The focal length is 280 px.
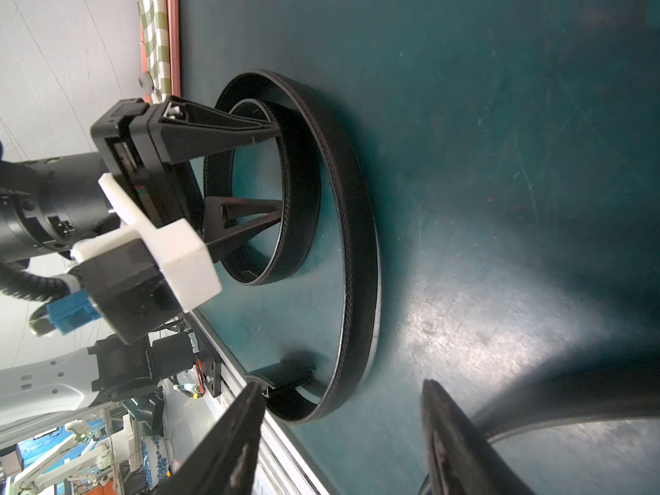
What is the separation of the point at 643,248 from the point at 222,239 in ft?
0.700

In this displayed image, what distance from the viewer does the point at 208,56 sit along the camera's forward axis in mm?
378

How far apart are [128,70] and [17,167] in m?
0.617

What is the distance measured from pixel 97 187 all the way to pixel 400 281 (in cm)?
20.4

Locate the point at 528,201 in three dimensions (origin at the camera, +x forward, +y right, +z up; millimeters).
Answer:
(132, 94, 21)

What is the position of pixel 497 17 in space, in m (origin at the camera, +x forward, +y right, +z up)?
(0.135, 0.082, 0.106)

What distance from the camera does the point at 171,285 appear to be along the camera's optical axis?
12.4 centimetres

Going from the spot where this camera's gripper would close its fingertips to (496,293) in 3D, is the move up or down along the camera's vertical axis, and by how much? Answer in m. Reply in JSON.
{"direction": "up", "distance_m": 0.028}

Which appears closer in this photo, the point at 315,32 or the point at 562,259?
the point at 562,259

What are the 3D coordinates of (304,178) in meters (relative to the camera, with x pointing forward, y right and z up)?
(0.226, -0.021, 0.053)

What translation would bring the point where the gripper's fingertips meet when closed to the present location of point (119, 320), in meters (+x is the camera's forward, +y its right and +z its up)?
(0.024, -0.092, 0.020)

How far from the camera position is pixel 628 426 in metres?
0.112

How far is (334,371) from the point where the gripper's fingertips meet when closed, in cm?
8.8

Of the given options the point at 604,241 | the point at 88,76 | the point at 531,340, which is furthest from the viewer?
the point at 88,76

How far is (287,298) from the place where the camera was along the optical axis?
283mm

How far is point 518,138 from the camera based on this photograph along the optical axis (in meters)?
0.133

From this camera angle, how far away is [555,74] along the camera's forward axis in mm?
122

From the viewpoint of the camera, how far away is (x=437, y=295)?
0.168 m

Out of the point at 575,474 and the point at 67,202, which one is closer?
the point at 575,474

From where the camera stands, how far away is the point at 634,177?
0.107m

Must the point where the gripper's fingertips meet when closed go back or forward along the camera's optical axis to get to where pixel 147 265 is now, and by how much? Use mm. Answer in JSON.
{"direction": "forward", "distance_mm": 24}

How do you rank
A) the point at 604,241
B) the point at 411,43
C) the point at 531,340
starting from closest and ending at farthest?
the point at 604,241 → the point at 531,340 → the point at 411,43

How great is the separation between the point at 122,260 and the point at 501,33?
0.666ft

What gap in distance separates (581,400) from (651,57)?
0.126m

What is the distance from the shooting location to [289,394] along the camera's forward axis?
25.8cm

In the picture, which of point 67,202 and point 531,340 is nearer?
point 531,340

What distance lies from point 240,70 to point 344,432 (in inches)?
14.37
